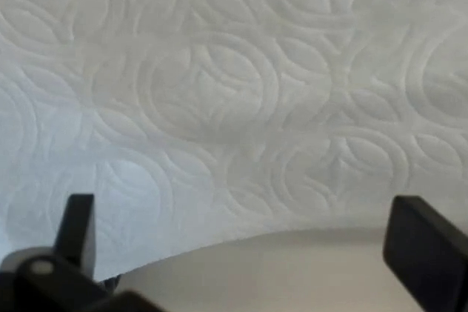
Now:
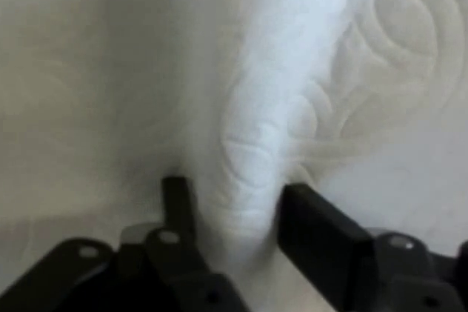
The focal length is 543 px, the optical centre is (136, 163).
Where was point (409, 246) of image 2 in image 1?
on the gripper
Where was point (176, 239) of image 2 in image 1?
on the gripper
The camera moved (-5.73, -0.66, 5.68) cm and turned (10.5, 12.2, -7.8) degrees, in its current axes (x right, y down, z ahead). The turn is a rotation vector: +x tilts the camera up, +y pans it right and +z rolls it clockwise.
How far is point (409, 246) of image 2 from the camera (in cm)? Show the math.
In image 1: it moves with the camera, so can't triangulate
Estimated depth ≈ 12.4 cm
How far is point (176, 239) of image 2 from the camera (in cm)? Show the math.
In image 1: it moves with the camera, so can't triangulate
Estimated depth ≈ 12.4 cm
